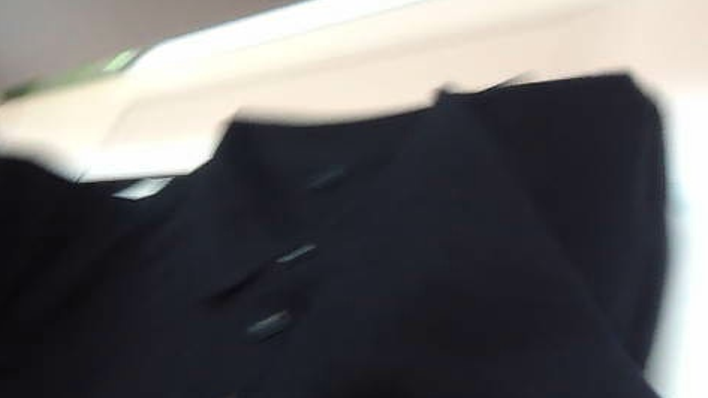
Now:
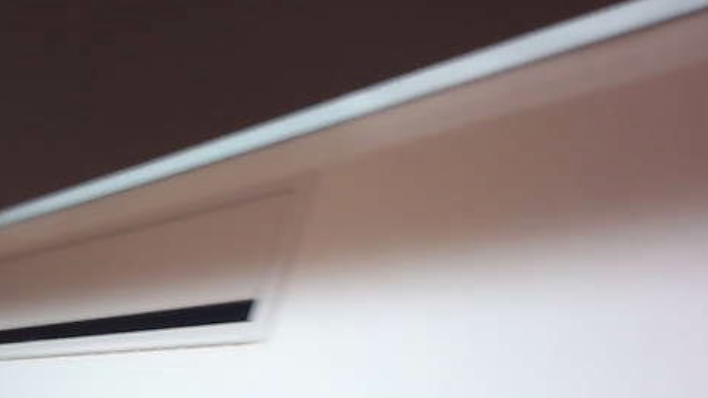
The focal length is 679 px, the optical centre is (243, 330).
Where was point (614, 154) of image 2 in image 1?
out of view
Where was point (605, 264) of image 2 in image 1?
out of view
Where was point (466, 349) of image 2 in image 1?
out of view
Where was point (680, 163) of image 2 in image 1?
out of view
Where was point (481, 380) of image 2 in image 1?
out of view
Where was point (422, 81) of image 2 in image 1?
out of view
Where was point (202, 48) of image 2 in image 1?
out of view
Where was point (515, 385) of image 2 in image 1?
out of view
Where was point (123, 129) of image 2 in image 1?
out of view
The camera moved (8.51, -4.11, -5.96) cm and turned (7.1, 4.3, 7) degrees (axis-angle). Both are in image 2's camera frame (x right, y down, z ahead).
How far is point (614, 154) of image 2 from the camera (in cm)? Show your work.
In image 1: out of view, so can't triangulate
Estimated depth: about 29.1 cm
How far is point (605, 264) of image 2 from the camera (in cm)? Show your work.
In image 1: out of view, so can't triangulate
Estimated depth: about 26.6 cm
